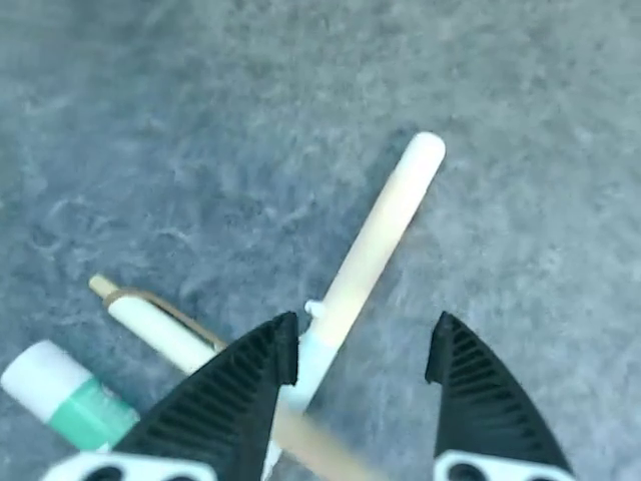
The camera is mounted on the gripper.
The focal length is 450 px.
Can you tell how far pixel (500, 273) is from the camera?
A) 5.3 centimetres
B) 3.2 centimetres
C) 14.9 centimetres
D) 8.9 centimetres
C
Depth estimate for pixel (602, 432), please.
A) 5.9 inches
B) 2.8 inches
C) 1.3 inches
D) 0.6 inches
A
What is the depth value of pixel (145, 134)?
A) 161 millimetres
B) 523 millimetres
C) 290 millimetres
A
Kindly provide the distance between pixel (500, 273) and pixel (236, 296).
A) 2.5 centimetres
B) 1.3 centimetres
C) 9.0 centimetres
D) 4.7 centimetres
C
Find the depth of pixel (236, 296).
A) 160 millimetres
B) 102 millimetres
A
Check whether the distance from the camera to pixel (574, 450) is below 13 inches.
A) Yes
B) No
A
